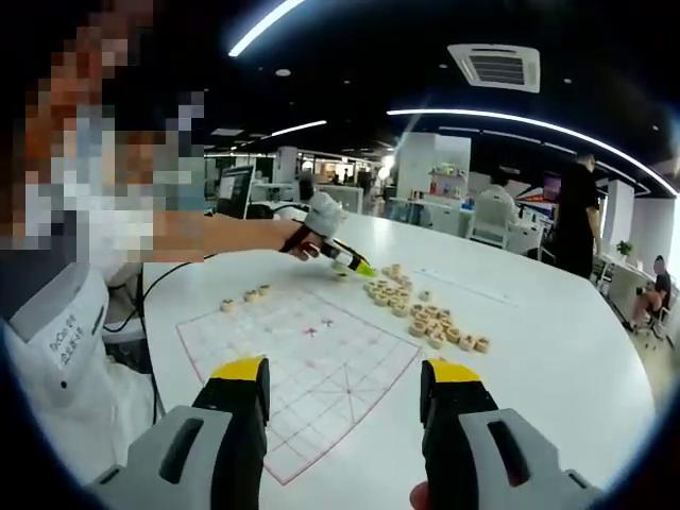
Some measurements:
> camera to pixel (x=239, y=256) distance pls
Approximately 56.7 cm.
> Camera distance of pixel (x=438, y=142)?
Approximately 371.2 cm.
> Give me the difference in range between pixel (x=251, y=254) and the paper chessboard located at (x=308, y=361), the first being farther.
Approximately 33.9 cm.
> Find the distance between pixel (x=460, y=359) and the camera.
Approximately 25.9 cm.
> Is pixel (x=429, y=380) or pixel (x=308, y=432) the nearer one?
Pixel (x=429, y=380).
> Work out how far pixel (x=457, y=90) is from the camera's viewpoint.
Approximately 234.0 cm.
